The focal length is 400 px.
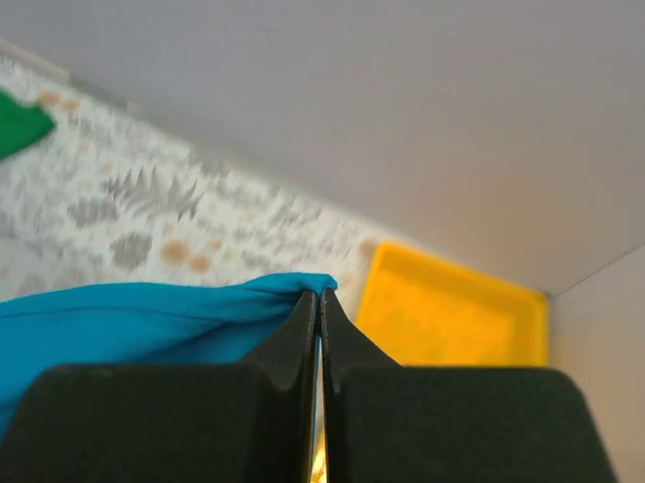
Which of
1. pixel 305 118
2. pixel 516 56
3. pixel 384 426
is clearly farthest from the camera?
pixel 305 118

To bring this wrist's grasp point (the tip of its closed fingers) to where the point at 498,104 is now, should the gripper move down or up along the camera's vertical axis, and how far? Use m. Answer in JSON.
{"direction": "up", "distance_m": 0.172}

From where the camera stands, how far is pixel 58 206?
0.57 metres

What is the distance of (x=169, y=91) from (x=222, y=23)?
0.607 feet

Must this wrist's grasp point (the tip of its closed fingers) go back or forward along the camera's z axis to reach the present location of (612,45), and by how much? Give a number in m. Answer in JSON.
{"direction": "forward", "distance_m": 0.193}

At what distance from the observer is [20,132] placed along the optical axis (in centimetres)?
61.4

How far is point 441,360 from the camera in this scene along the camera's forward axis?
544mm

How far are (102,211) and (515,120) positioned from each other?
56.5 cm

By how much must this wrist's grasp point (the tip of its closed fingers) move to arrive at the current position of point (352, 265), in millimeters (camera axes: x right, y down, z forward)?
(46, 10, 453)

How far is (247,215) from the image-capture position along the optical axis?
61.8 centimetres

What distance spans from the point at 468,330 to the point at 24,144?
0.73 meters

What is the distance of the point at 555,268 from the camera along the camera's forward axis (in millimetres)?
568

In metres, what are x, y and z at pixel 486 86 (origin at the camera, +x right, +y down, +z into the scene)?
(0.172, -0.169, 0.414)

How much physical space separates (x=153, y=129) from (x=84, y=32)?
0.561 feet

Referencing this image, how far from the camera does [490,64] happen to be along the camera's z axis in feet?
1.30

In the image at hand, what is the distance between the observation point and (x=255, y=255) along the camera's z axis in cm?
58.5

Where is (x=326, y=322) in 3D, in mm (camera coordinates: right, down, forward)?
(1, 21, 107)

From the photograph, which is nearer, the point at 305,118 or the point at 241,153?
the point at 305,118

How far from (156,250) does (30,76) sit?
437 millimetres

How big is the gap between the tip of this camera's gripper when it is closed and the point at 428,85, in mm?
373

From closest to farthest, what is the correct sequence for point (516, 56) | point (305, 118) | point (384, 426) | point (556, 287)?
1. point (384, 426)
2. point (516, 56)
3. point (305, 118)
4. point (556, 287)

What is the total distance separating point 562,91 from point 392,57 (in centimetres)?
17.6

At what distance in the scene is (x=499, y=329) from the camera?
0.58 meters

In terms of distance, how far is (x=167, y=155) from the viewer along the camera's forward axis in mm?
655

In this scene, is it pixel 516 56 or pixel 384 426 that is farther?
pixel 516 56

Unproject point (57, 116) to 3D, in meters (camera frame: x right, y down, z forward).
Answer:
(-0.447, -0.219, 0.660)
